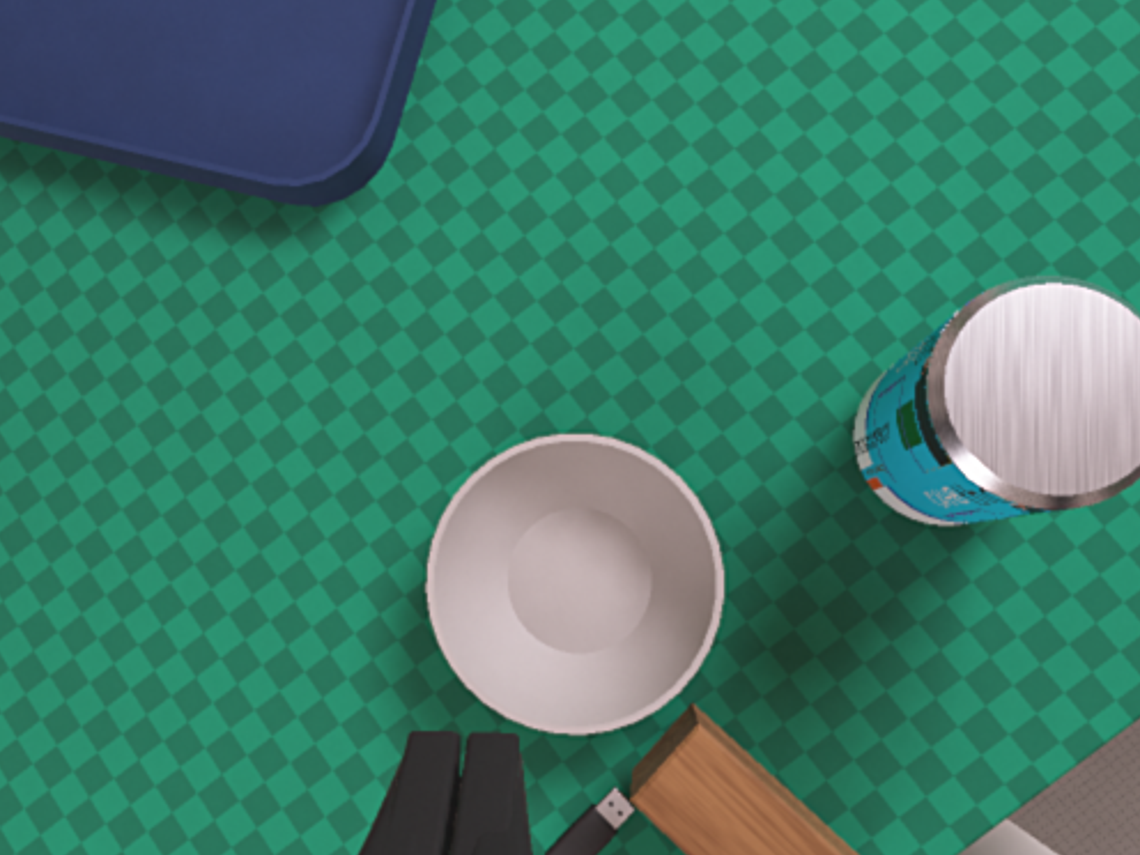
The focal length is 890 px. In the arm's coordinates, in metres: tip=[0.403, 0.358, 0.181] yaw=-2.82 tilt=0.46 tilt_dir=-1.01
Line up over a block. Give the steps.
Block: at (759, 842)
Spot straight below the gripper: (590, 629)
Error right in the image ≈ 0.066 m
Error up in the image ≈ -0.071 m
Image right, in the arm's axes = (cos(yaw), sin(yaw)) = (cos(-2.82), sin(-2.82)) = (-0.949, -0.316)
Image up, in the arm's axes = (-sin(yaw), cos(yaw)) = (0.316, -0.949)
Move = error right × image right + error up × image up = 0.066 × (-0.949, -0.316) + (-0.071) × (0.316, -0.949) = (-0.085, 0.047) m
New position = tip + move = (0.403, 0.358) + (-0.085, 0.047) = (0.318, 0.405) m
Length of the move = √((-0.085)² + 0.047²) = 0.097 m
Lined up before the move (within 0.02 m)? 0.097 ≥ 0.02, so no
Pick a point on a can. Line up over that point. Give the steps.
Can: at (1019, 405)
Spot straight below the gripper: (590, 629)
Error right in the image ≈ 0.137 m
Error up in the image ≈ 0.079 m
Image right, in the arm's axes = (cos(yaw), sin(yaw)) = (cos(-2.82), sin(-2.82)) = (-0.949, -0.316)
Image up, in the arm's axes = (-sin(yaw), cos(yaw)) = (0.316, -0.949)
Move = error right × image right + error up × image up = 0.137 × (-0.949, -0.316) + 0.079 × (0.316, -0.949) = (-0.105, -0.118) m
New position = tip + move = (0.403, 0.358) + (-0.105, -0.118) = (0.298, 0.240) m
Length of the move = √((-0.105)² + (-0.118)²) = 0.158 m
Lined up before the move (within 0.02 m)? 0.158 ≥ 0.02, so no
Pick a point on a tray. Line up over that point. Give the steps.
Tray: at (150, 37)
Spot straight below the gripper: (590, 629)
Error right in the image ≈ -0.224 m
Error up in the image ≈ 0.281 m
Image right, in the arm's axes = (cos(yaw), sin(yaw)) = (cos(-2.82), sin(-2.82)) = (-0.949, -0.316)
Image up, in the arm's axes = (-sin(yaw), cos(yaw)) = (0.316, -0.949)
Move = error right × image right + error up × image up = -0.224 × (-0.949, -0.316) + 0.281 × (0.316, -0.949) = (0.301, -0.196) m
New position = tip + move = (0.403, 0.358) + (0.301, -0.196) = (0.704, 0.162) m
Length of the move = √(0.301² + (-0.196)²) = 0.359 m
Lined up before the move (within 0.02 m)? 0.359 ≥ 0.02, so no
